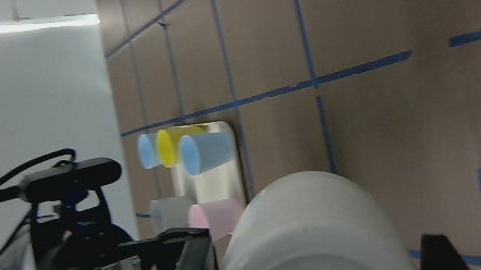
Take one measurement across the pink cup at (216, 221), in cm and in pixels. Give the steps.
Physical span ≈ 6.9 cm
Edge pixels: (214, 200), (219, 238)
Span in pixels = √((219 - 214)² + (238 - 200)²) = 38 px
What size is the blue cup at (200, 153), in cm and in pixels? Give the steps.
Physical span ≈ 9.9 cm
Edge pixels: (181, 156), (233, 150)
Span in pixels = √((233 - 181)² + (156 - 150)²) = 52 px
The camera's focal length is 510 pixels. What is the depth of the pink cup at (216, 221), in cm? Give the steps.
Depth = focal length × physical span / span in pixels = 510 × 6.9 / 38 = 92.6 cm
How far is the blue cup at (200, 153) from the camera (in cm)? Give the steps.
Depth = focal length × physical span / span in pixels = 510 × 9.9 / 52 = 97.1 cm
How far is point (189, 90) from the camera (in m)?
1.08
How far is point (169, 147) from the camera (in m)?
1.01
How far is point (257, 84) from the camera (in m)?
0.86
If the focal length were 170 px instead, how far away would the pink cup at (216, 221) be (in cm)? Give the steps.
Depth = focal length × physical span / span in pixels = 170 × 6.9 / 38 = 30.9 cm
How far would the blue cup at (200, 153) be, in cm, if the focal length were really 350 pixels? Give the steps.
Depth = focal length × physical span / span in pixels = 350 × 9.9 / 52 = 66.6 cm
